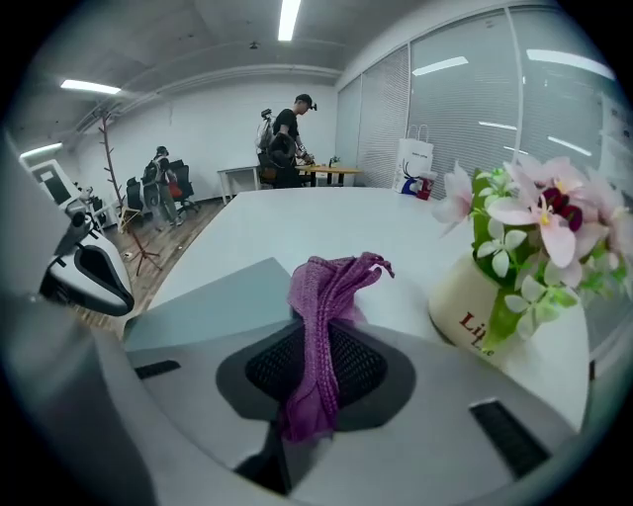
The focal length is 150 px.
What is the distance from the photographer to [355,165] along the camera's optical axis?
8.213 ft

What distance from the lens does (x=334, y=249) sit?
0.25 metres

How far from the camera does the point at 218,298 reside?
0.15m

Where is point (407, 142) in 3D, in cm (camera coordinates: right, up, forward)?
(44.4, 53.0, 58.2)

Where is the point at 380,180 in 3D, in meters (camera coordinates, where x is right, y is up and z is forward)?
(0.873, 0.976, 1.908)

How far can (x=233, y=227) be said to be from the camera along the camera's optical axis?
320 millimetres

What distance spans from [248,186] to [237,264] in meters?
3.86

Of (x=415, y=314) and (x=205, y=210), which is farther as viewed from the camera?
(x=205, y=210)

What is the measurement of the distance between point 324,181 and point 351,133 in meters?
1.08

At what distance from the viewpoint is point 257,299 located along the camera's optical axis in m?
0.15

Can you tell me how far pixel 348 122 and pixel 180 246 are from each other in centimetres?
365.5

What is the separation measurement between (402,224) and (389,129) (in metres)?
1.99

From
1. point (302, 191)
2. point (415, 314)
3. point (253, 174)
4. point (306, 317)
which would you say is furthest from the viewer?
point (253, 174)

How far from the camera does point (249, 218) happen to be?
1.191 feet

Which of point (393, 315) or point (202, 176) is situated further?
point (202, 176)

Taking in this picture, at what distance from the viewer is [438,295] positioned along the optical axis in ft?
0.46

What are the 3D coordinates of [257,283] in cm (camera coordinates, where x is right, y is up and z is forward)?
(-7.3, -4.0, 17.1)

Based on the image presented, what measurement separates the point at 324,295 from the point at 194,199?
4540mm

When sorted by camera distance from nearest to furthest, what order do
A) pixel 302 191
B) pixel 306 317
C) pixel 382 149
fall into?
pixel 306 317
pixel 302 191
pixel 382 149

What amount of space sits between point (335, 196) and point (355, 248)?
1.213 feet

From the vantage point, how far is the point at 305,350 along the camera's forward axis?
0.09 metres

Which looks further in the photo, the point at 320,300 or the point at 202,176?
the point at 202,176

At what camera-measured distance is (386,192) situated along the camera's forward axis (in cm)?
68.8
